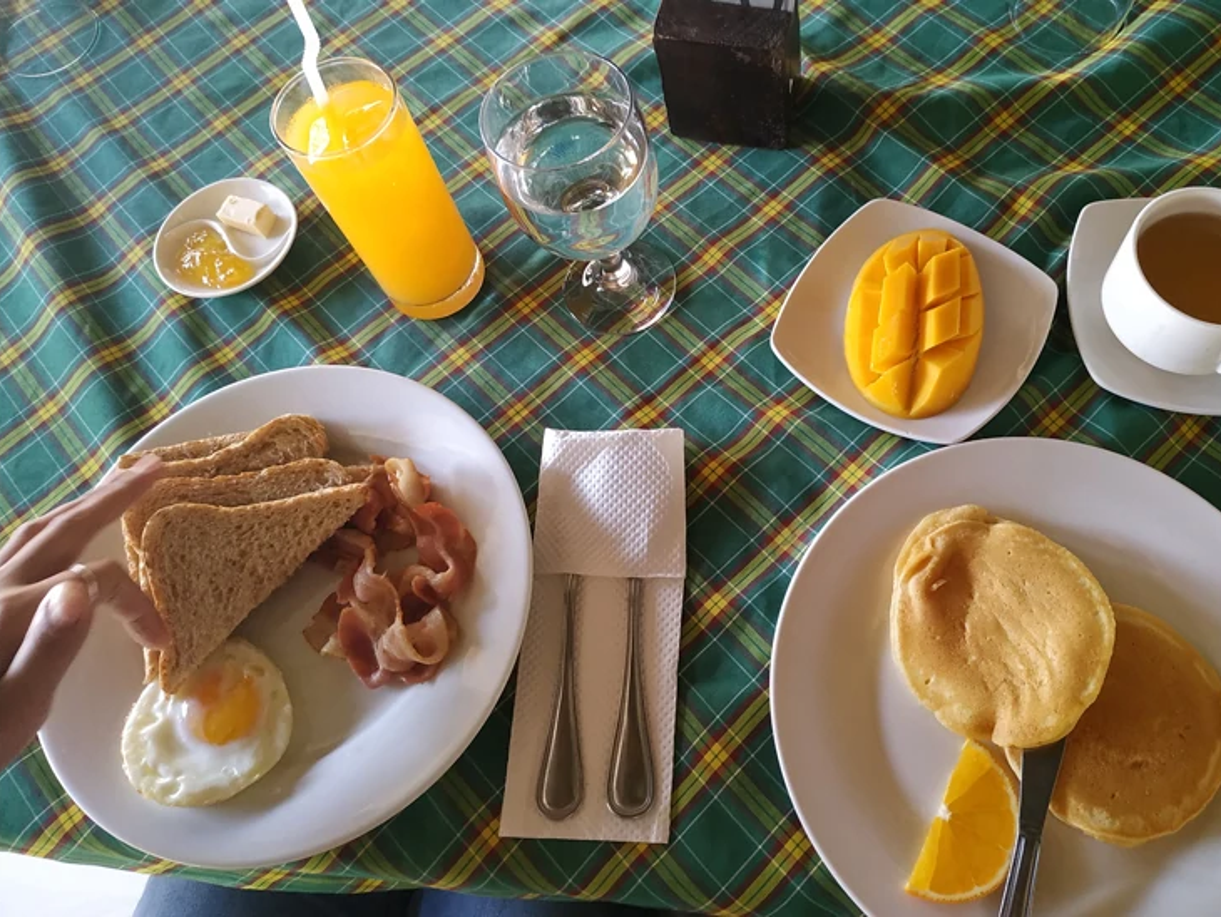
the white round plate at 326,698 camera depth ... 54 cm
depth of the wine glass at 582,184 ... 59 cm
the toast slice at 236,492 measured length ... 12 cm
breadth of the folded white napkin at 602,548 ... 7 cm
